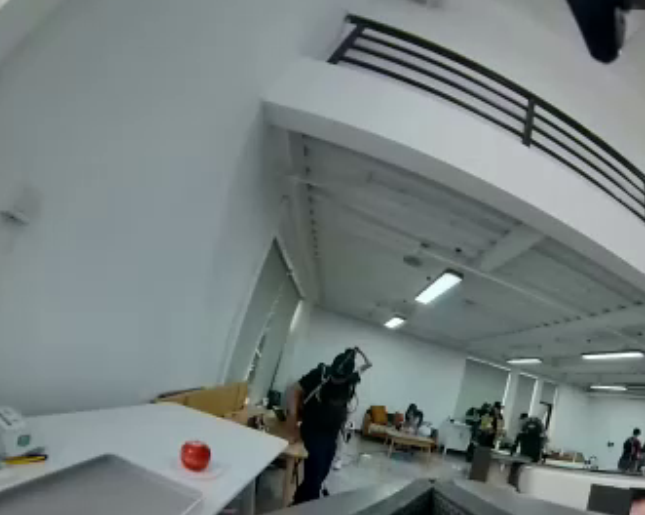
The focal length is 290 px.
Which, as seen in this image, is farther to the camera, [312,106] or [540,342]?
[540,342]

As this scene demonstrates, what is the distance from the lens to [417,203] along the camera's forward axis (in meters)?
2.533

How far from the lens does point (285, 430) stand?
7.800 ft

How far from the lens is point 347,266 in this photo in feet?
14.326

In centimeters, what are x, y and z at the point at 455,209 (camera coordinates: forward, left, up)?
(237.6, -108.7, 45.1)

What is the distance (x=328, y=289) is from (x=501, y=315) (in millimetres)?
3029

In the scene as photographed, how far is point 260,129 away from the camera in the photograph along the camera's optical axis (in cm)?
191.8

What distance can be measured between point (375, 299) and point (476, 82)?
142.69 inches

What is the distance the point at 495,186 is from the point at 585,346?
393.0 centimetres

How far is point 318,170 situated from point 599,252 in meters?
2.369

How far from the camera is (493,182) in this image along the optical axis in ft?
5.213

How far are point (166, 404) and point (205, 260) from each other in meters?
0.831

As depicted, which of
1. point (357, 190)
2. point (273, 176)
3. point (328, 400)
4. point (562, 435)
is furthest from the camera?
point (562, 435)

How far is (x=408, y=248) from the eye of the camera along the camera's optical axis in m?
3.262

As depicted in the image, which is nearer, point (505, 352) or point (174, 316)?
point (174, 316)

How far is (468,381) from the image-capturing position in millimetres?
4236

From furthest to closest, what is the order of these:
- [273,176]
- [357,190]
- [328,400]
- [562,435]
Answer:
[562,435] → [357,190] → [273,176] → [328,400]

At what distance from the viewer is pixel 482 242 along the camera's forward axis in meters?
2.577

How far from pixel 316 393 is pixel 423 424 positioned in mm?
3319

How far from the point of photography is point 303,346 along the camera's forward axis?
5.290 meters

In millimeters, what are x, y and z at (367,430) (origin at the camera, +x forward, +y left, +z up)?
(4689, -662, -3086)

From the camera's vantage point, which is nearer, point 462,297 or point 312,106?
point 312,106

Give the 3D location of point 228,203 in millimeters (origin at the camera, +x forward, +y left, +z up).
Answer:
(1880, 558, 325)
